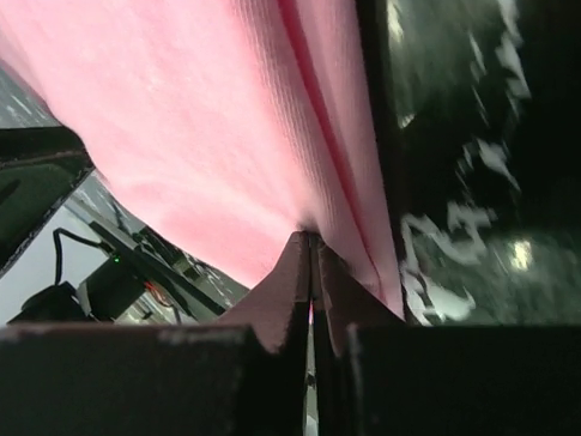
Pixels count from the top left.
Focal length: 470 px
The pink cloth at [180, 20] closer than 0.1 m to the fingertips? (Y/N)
Y

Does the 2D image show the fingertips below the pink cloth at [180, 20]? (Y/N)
Y

